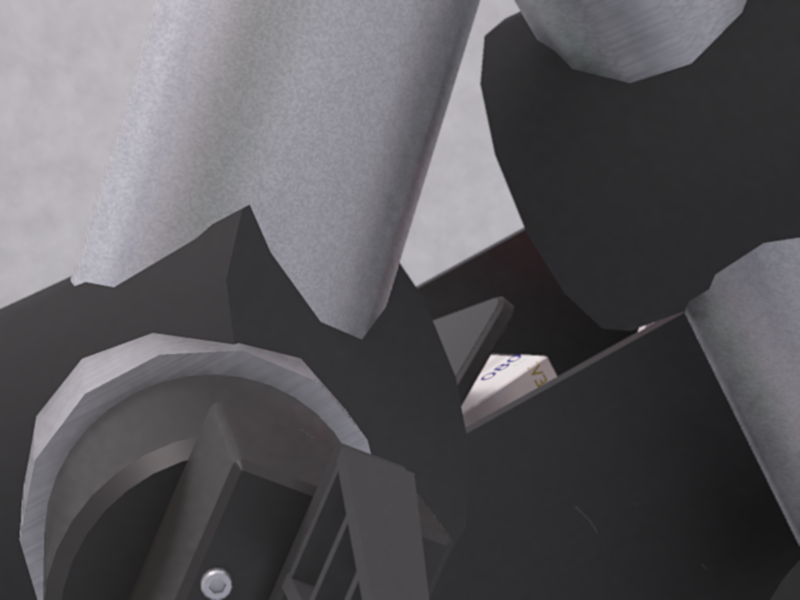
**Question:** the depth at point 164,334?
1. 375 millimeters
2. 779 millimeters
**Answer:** 1

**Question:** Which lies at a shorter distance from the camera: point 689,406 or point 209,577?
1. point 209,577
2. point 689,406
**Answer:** 1

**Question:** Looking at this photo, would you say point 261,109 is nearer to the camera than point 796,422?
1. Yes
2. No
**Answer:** 1

